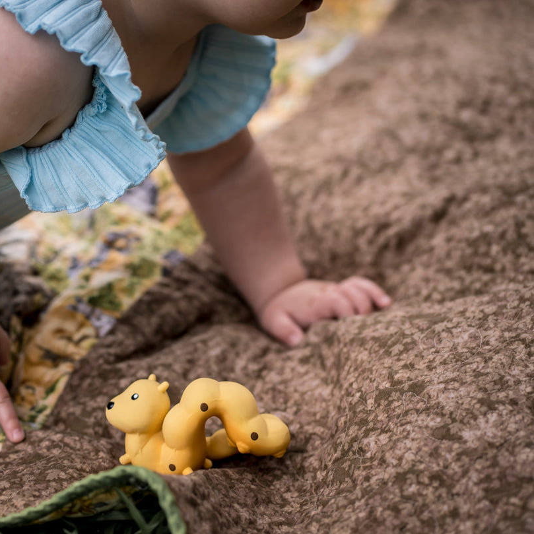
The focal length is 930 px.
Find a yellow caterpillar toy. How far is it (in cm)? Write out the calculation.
Pixel: (187, 426)
Edge pixels: (108, 421), (288, 429)
Size in the image = √((288 − 108)² + (429 − 421)²) = 180 px
Real size ≈ 12.0 cm
Distance from the camera = focal length × real size / size in the image = 930 × 12.0 / 180 = 62.0 cm
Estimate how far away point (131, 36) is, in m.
0.69
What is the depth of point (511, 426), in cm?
57.0
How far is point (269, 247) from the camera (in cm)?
87.1
